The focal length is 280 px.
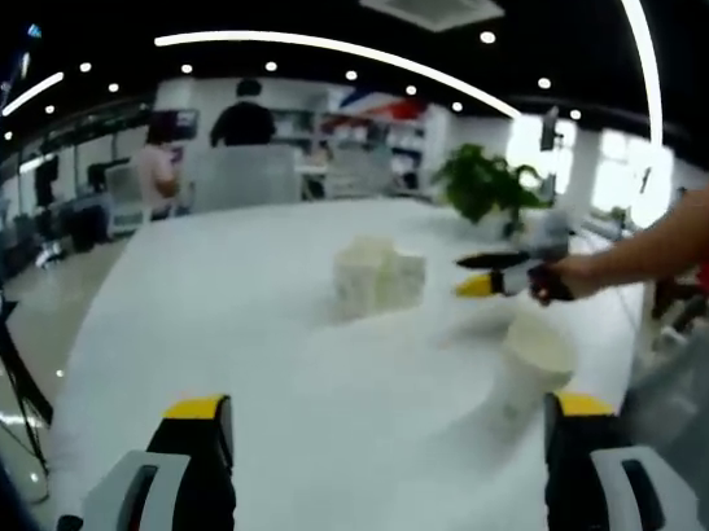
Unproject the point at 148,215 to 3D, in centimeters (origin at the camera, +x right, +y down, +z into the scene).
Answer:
(-154.4, -38.8, 161.0)

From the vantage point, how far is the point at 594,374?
259mm

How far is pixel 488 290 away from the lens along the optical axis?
12.56 inches

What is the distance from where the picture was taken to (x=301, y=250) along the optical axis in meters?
0.626

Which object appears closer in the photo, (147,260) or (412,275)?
(412,275)

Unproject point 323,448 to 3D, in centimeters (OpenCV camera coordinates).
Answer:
(-3.0, 15.6, 19.9)

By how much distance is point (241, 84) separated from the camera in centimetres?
189.7

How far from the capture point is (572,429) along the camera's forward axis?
60mm

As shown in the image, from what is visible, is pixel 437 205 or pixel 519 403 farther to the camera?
pixel 437 205

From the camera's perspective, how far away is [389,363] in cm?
30.7

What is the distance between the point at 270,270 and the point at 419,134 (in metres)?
6.301

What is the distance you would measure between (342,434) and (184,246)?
634 mm

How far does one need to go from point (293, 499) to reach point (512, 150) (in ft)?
21.191

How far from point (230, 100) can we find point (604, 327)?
5.481m

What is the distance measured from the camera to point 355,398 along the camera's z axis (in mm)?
256

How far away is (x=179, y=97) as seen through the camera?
11.292 ft

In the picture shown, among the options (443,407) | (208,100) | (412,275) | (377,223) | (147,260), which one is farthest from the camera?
(208,100)

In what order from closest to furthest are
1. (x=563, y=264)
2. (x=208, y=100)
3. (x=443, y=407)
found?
(x=443, y=407) → (x=563, y=264) → (x=208, y=100)

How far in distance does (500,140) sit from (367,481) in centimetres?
660.9

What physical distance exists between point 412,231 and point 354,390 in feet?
2.151

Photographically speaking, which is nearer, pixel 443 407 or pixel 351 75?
pixel 443 407

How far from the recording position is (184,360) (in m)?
0.276

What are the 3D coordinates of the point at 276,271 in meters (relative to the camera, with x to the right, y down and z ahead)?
(-0.150, 0.010, 0.518)
